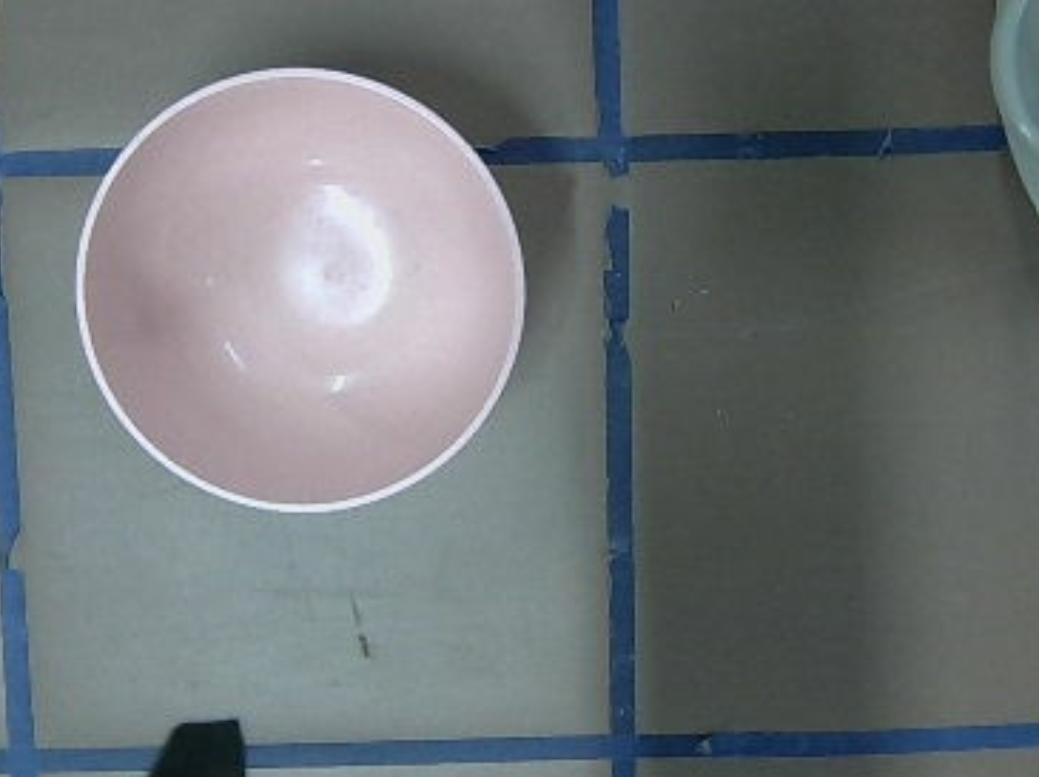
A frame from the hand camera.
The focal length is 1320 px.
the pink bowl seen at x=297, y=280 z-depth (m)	0.498
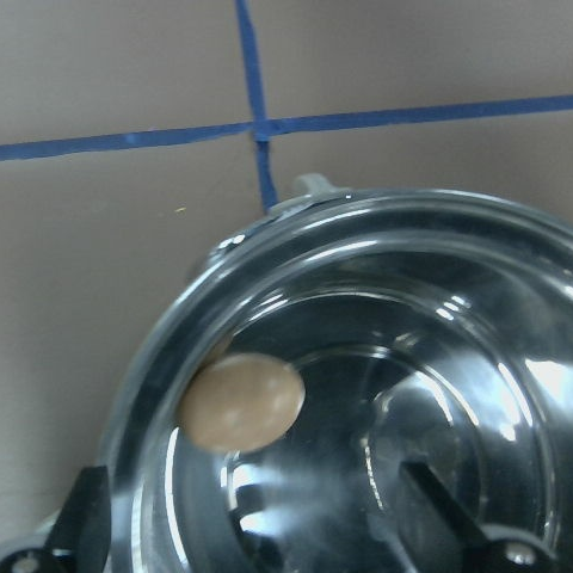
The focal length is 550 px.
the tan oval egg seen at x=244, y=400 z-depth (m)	0.223
